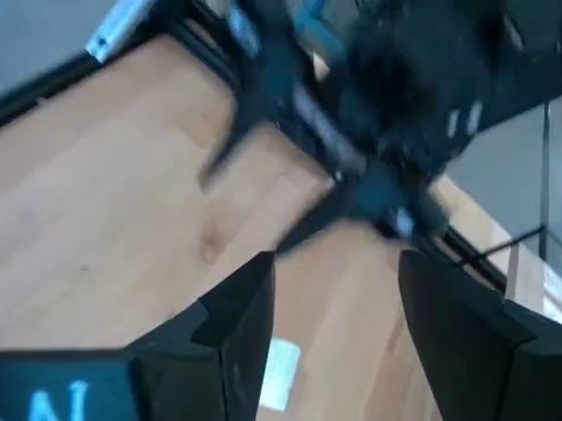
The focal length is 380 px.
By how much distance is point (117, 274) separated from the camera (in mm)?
363

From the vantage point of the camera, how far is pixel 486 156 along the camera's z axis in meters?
2.529

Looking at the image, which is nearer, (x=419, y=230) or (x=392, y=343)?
(x=419, y=230)

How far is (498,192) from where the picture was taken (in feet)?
7.929

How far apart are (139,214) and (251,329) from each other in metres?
0.348

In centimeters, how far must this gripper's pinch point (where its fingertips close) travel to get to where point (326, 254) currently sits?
37.9

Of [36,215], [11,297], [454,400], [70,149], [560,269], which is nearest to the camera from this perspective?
[454,400]

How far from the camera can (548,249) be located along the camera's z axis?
2406 millimetres

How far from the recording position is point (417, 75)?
17.5cm

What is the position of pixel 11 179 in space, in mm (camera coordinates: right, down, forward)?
(-248, -29, 355)

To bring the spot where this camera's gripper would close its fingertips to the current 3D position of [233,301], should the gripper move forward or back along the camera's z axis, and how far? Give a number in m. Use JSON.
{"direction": "back", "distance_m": 0.034}

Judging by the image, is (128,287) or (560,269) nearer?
(128,287)

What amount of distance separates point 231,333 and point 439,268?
0.053 meters

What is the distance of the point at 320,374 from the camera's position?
413mm

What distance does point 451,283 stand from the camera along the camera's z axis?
0.080m

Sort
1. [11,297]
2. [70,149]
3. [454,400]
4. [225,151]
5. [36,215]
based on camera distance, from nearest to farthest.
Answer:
[454,400] < [225,151] < [11,297] < [36,215] < [70,149]

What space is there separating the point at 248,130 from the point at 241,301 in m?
0.132

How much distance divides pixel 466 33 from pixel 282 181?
34.6 centimetres

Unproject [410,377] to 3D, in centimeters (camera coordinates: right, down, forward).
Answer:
(16.4, 21.1, 46.5)

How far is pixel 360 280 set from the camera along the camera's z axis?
49.2 centimetres

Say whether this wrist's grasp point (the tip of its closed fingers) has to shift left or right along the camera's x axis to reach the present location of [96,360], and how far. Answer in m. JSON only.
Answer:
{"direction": "left", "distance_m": 0.034}

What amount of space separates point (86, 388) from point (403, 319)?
1.689ft

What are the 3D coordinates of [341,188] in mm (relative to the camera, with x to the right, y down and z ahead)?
(37, -13, 225)

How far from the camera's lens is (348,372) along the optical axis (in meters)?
0.430

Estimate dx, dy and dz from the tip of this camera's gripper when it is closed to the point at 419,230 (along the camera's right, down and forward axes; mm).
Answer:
(68, -5, 117)

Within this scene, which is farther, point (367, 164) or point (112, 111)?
point (112, 111)

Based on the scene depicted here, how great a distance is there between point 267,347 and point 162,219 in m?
0.334
